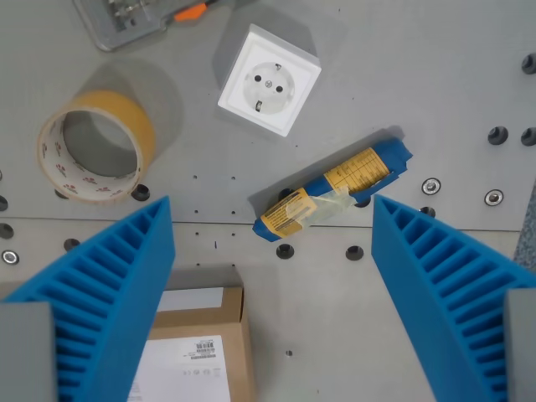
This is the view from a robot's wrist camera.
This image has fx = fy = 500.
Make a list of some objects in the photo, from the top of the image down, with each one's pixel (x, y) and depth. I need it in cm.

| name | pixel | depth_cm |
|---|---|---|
| gray plastic case | [110, 28] | 39.9 |
| white power socket | [270, 79] | 40.1 |
| blue yellow tube package | [373, 168] | 44.1 |
| yellow tape roll | [71, 180] | 43.9 |
| cardboard box | [198, 348] | 48.4 |

